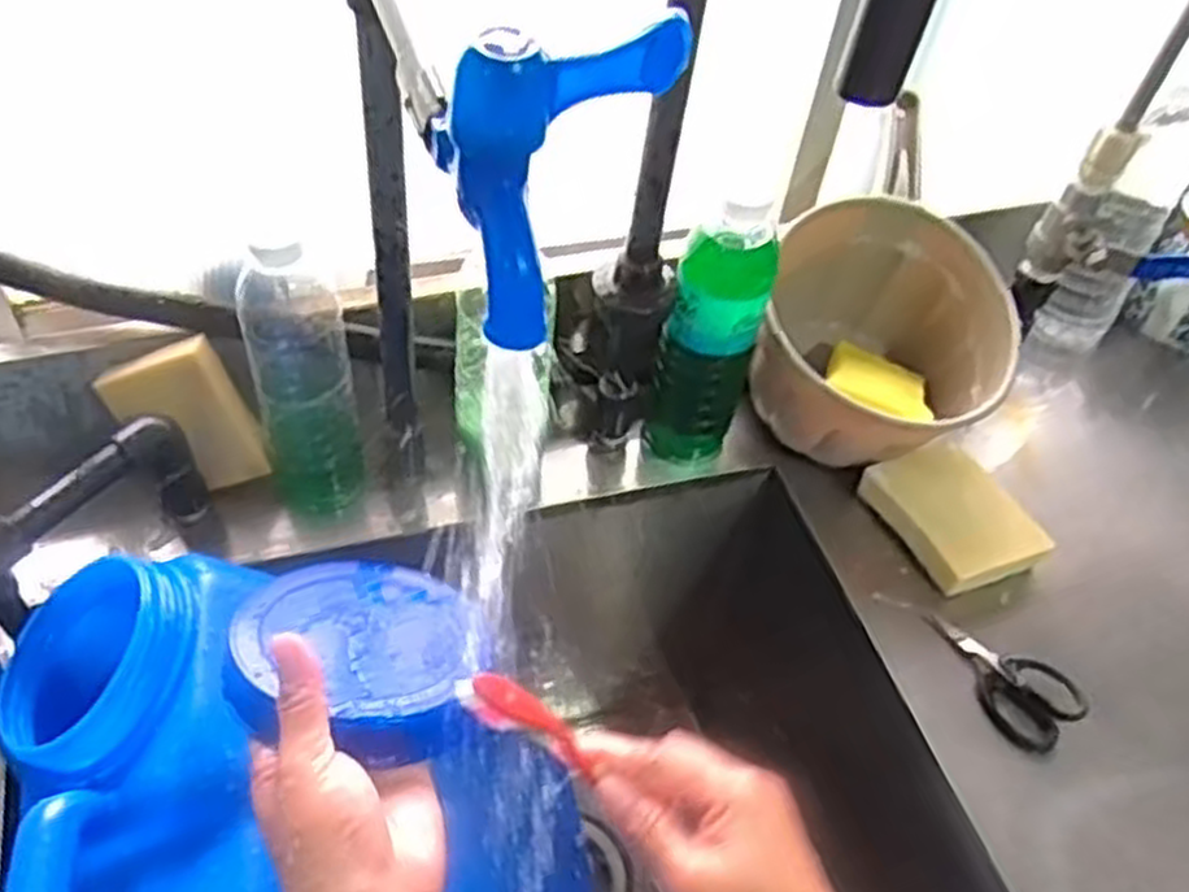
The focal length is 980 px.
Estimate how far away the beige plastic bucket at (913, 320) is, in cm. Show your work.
Edge pixels: (758, 332), (1021, 330)
Real span ~ 18.0 cm
Span in the image = sqrt((1021 - 758)**2 + (332 - 330)**2) = 263 px
Depth = focal length * real span / span in the image = 980 * 18.0 / 263 = 67.1 cm
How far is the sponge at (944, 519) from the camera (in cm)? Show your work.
Edge pixels: (899, 456), (1005, 579)
Real span ~ 10.6 cm
Span in the image = sqrt((1005 - 899)**2 + (579 - 456)**2) = 162 px
Depth = focal length * real span / span in the image = 980 * 10.6 / 162 = 64.1 cm
